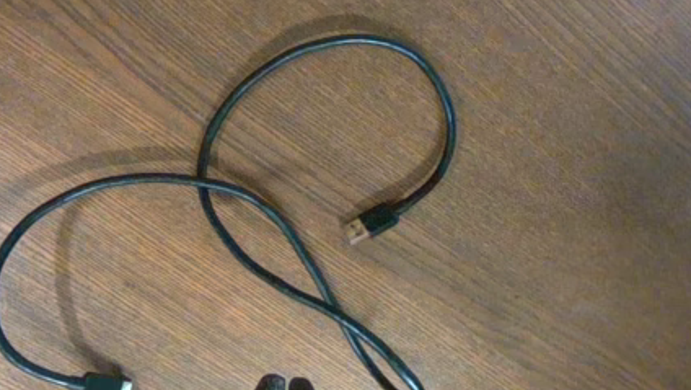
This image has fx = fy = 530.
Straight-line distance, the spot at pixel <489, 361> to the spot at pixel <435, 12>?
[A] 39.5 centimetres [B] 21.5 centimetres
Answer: [B] 21.5 centimetres
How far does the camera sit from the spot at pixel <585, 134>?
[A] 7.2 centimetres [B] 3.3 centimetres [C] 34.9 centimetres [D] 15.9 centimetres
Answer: [C] 34.9 centimetres
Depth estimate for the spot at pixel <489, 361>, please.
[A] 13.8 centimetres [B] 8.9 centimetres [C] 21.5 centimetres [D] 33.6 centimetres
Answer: [D] 33.6 centimetres
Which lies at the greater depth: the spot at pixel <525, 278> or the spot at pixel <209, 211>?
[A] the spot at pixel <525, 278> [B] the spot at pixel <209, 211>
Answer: [A] the spot at pixel <525, 278>
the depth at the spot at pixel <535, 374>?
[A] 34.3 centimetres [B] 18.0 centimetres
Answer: [A] 34.3 centimetres
